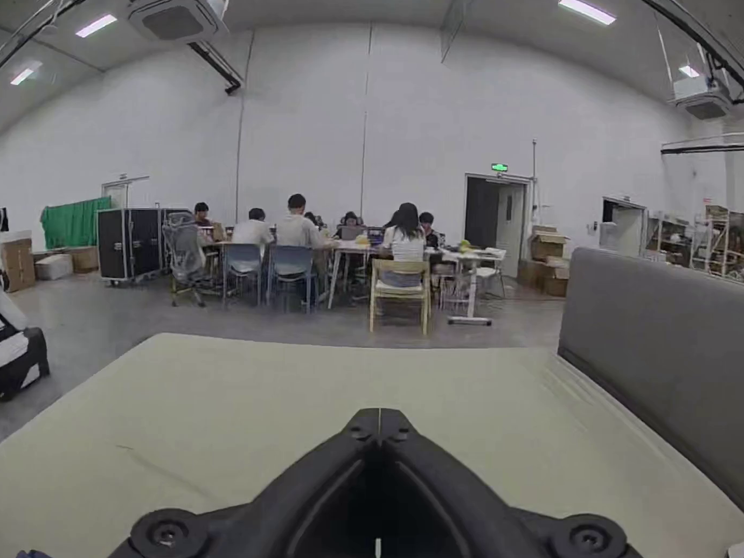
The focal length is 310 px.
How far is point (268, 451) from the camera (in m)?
0.65
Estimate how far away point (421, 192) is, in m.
5.77
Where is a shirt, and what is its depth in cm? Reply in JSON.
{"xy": [297, 231], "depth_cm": 302.0}
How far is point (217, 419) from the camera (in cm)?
73.7
